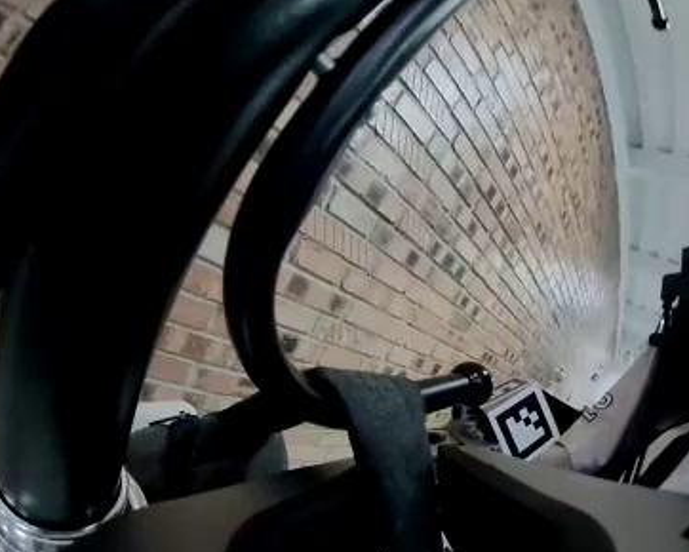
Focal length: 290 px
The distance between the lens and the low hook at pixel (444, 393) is 4in.
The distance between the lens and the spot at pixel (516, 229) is 32in.
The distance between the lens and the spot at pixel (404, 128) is 21in.
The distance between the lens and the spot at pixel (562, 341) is 58in.
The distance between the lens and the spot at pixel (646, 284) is 67in.
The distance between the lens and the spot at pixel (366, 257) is 23in.
